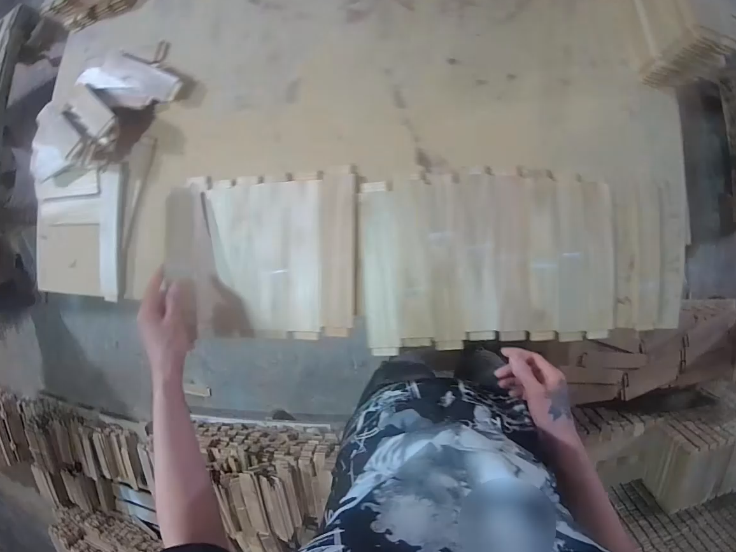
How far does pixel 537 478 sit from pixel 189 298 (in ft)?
1.61

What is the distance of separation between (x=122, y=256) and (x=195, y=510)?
0.45 meters

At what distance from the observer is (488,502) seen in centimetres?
28.3

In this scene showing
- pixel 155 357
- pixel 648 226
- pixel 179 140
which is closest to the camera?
pixel 155 357

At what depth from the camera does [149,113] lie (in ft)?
1.84

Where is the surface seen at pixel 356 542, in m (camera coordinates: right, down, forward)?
(-0.009, 0.199, 0.244)

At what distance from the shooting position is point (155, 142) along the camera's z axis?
1.867ft

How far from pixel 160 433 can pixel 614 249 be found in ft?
2.18

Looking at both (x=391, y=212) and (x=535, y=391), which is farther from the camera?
(x=391, y=212)

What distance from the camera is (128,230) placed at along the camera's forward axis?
58.6 centimetres

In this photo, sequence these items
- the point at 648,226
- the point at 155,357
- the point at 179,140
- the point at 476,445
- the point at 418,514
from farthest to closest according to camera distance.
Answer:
the point at 179,140 > the point at 648,226 > the point at 155,357 > the point at 476,445 > the point at 418,514

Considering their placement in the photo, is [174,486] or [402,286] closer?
[174,486]

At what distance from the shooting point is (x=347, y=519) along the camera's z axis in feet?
0.88

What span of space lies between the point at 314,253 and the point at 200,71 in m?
0.37

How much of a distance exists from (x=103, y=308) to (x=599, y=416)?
2.27 metres

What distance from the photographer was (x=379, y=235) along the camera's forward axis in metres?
0.53

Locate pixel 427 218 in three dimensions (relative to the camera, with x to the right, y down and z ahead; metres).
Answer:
(0.080, -0.078, 0.524)

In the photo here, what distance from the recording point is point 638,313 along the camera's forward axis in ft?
1.63

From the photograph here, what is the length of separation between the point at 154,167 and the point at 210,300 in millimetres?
250

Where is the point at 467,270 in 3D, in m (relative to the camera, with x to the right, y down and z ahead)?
(0.135, -0.008, 0.521)

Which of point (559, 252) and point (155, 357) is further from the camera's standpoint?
point (559, 252)

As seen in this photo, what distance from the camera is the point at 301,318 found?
0.56m

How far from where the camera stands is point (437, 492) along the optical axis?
11.65 inches
